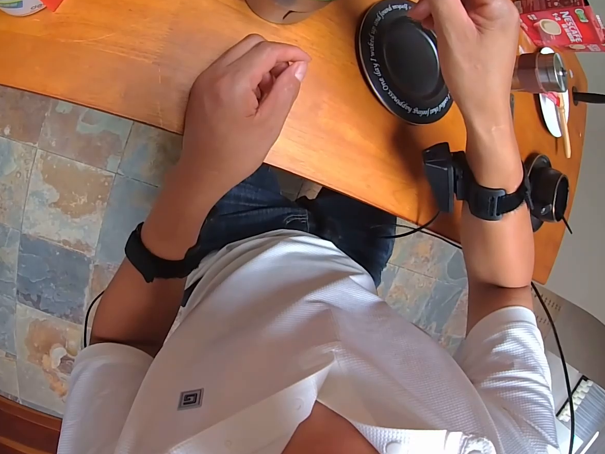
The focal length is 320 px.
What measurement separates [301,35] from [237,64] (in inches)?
4.49

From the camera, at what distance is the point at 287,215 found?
51.2 centimetres

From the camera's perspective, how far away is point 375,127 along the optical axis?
31.5 cm

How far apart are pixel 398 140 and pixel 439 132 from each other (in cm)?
6.0

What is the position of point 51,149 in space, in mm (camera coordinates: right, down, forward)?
(-814, -258, 769)

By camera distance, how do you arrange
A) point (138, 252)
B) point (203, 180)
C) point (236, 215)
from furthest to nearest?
point (236, 215)
point (138, 252)
point (203, 180)

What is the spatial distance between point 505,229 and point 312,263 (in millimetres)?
233

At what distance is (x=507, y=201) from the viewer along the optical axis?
22.7 cm

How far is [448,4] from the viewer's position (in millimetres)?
139

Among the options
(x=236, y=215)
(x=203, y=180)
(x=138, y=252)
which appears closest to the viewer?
(x=203, y=180)

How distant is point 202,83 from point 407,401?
0.861 ft

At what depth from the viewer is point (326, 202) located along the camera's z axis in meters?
0.581

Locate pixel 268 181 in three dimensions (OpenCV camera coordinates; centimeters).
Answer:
(-6.0, -8.1, 55.8)

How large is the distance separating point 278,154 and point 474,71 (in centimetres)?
18.7

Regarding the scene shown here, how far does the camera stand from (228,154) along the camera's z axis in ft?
0.699

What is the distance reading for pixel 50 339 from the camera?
934mm

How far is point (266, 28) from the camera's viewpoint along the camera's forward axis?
248 millimetres

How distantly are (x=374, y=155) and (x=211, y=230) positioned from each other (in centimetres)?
28.1

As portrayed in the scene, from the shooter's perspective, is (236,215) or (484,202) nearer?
(484,202)

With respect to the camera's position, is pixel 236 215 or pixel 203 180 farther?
pixel 236 215

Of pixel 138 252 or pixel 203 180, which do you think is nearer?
pixel 203 180

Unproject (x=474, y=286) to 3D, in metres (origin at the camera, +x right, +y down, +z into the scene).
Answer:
(0.204, 0.069, 0.328)

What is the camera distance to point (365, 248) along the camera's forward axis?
56.6 centimetres
